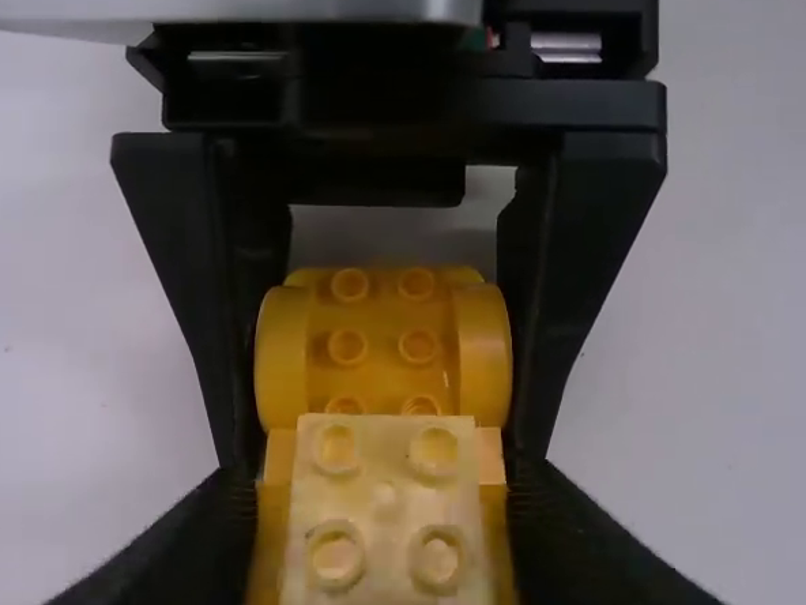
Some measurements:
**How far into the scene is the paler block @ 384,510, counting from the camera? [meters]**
0.089m.

